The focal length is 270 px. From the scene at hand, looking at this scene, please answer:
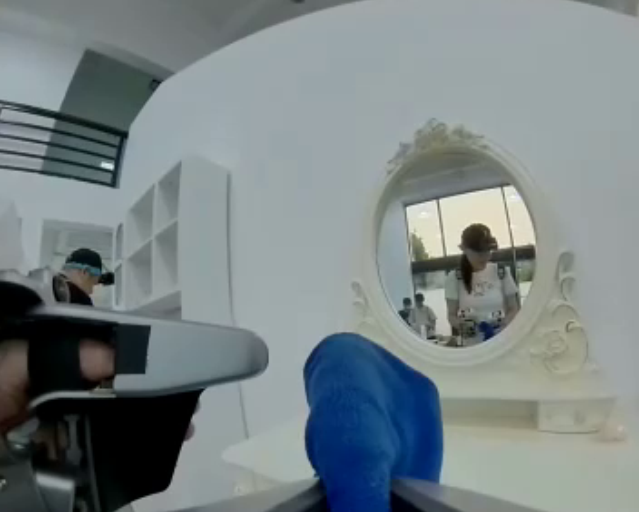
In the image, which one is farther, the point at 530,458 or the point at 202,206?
the point at 202,206

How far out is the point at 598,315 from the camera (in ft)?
1.46

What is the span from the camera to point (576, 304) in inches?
19.01

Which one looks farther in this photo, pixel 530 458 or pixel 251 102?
pixel 251 102

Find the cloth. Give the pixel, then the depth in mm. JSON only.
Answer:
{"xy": [365, 433], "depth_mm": 83}

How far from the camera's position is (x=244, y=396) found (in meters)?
1.12

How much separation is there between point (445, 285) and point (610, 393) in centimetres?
48.8

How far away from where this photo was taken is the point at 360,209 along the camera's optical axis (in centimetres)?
90.9

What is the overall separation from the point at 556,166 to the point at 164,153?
7.679ft

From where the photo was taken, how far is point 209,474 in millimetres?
881

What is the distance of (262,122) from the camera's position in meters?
1.35

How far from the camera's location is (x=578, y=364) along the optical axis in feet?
1.44

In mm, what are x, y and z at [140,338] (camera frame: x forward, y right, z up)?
(90, -66, -26)

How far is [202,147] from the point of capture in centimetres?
167.7

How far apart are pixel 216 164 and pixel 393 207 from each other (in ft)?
3.15

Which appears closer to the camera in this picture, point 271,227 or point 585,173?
point 585,173

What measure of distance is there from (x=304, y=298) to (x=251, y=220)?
473mm

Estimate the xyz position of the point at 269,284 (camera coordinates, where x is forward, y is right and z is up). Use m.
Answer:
(1.110, -0.201, -0.108)
